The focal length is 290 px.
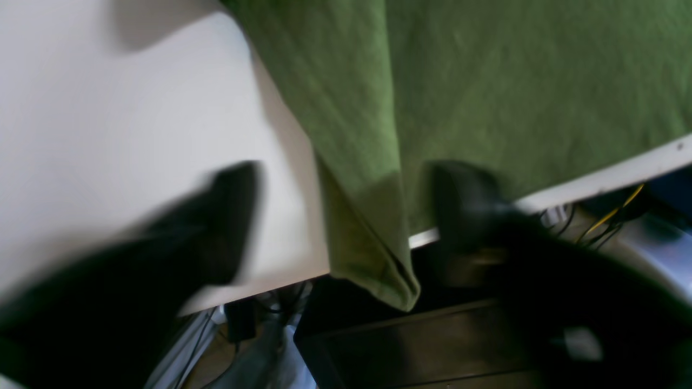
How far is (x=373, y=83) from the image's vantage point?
124 mm

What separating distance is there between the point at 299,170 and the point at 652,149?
0.156 m

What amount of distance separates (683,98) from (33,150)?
321 mm

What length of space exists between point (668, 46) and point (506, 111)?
0.062 meters

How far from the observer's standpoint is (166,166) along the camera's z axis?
15.3 cm

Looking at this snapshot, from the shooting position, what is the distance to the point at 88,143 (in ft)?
0.511

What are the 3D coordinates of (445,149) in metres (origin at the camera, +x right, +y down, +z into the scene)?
(0.043, -0.022, 0.135)

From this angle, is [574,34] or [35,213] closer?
[574,34]

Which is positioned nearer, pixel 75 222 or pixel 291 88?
pixel 291 88

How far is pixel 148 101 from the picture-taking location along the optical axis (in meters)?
0.141

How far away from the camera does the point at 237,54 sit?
0.127 m

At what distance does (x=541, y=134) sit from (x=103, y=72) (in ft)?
0.681

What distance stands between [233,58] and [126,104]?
2.51 inches

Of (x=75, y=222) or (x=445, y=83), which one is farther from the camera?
(x=75, y=222)

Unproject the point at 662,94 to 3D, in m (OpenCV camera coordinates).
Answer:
(0.127, -0.042, 0.117)

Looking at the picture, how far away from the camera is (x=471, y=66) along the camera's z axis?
0.399 ft

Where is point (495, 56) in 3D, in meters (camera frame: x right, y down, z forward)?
(0.059, -0.058, 0.120)

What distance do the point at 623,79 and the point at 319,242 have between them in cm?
15.2

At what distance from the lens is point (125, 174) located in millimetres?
159

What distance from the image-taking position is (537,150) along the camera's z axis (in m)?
0.134

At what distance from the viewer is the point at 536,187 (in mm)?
139
